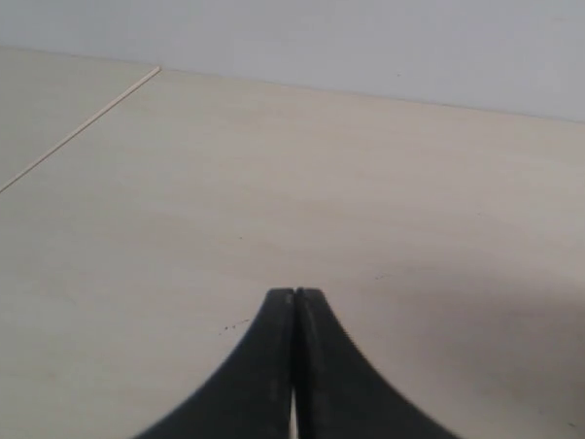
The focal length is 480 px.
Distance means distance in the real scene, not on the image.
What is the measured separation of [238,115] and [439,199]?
0.905ft

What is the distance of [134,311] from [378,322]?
175mm

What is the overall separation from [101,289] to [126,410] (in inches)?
4.11

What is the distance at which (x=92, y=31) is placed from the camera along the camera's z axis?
0.705 metres

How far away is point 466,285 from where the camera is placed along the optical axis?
0.381 m

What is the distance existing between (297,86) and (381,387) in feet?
2.112

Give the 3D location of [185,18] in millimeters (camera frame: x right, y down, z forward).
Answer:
(-150, -281, 662)

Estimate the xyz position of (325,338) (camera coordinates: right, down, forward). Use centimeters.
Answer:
(0.6, 2.2, 9.1)

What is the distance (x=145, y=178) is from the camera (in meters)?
0.481

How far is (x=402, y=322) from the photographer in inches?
13.73

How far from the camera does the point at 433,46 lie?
61.4 cm

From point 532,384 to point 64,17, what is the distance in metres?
0.744

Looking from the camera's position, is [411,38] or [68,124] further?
[411,38]

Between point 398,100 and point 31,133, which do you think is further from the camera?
point 398,100

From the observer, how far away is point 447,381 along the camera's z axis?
0.313 metres

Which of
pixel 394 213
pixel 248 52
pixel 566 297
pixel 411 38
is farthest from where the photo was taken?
pixel 248 52

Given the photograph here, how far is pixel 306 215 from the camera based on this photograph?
0.444 meters

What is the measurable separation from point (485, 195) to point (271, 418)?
0.462 metres

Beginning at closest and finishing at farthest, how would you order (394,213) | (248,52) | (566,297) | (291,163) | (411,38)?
(566,297) < (394,213) < (291,163) < (411,38) < (248,52)

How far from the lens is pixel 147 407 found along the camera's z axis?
292mm

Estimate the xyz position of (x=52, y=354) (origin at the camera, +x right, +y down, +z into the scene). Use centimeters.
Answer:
(-15.5, 8.8, 31.9)

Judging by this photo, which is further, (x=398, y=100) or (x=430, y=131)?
(x=398, y=100)

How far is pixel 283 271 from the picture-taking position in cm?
38.5
